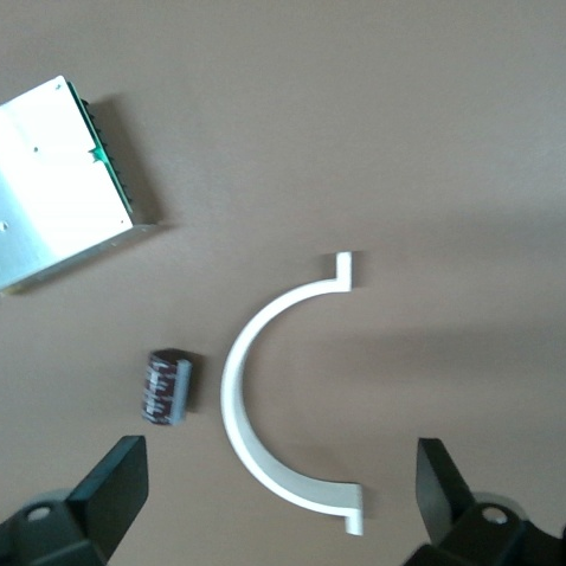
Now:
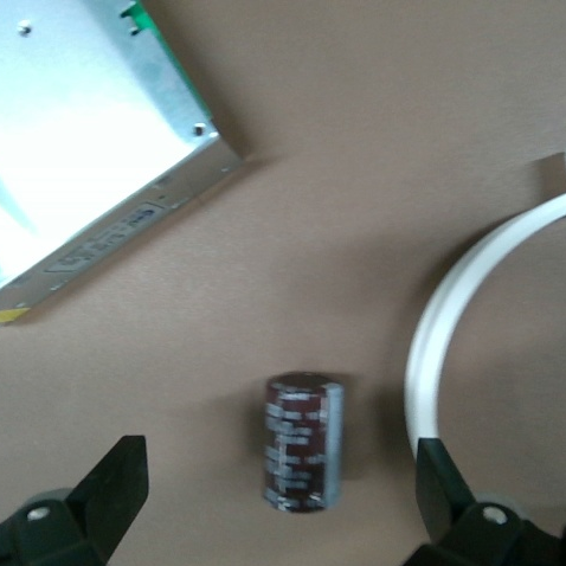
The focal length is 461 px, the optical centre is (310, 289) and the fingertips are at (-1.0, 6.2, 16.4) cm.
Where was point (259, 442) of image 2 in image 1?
[141, 383]
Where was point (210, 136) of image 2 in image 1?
[131, 226]
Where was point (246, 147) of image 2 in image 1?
[159, 216]
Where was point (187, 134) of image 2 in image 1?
[118, 222]
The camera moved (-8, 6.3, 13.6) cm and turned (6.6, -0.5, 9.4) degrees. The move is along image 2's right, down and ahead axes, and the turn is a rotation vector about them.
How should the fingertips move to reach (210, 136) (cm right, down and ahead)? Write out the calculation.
In image 1: (131, 226)
Lens distortion: small
Without the rotation = (131, 226) rotated by (-6.6, 0.5, -9.4) degrees = (133, 309)
Parallax in y = 309 - 136 = 173 px
Pixels from centre = 309 - 289 = 20 px
Depth = (focal length * move down - pixels from centre * move ahead) / parallax = (461 * 6.3 - 20 * 13.6) / 173 = (2904.3 - 272) / 173 = 2632.3 / 173 = 15.2 cm
Right of the camera = (x - centre x) * depth / focal length = (210 - 310) * 15.2 / 461 = -3.3 cm
Down from the camera = (y - centre y) * depth / focal length = (136 - 289) * 15.2 / 461 = -5.0 cm
Offset = (right, down, depth) - fingertips = (-3.3, -5.0, 15.2) - (-1.0, 6.2, 16.4) = (-2.3, -11.2, -1.2) cm
Between the fingers? no
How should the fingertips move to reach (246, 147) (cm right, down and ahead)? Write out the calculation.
In image 1: (159, 216)
Lens distortion: small
Without the rotation = (159, 216) rotated by (-6.6, 0.5, -9.4) degrees = (159, 295)
Parallax in y = 295 - 147 = 148 px
Pixels from centre = 295 - 289 = 6 px
Depth = (focal length * move down - pixels from centre * move ahead) / parallax = (461 * 6.3 - 6 * 13.6) / 148 = (2904.3 - 81.6) / 148 = 2822.7 / 148 = 19.1 cm
Right of the camera = (x - centre x) * depth / focal length = (246 - 310) * 19.1 / 461 = -2.7 cm
Down from the camera = (y - centre y) * depth / focal length = (147 - 289) * 19.1 / 461 = -5.9 cm
Offset = (right, down, depth) - fingertips = (-2.7, -5.9, 19.1) - (-1.0, 6.2, 16.4) = (-1.7, -12.1, 2.7) cm
Between the fingers? no
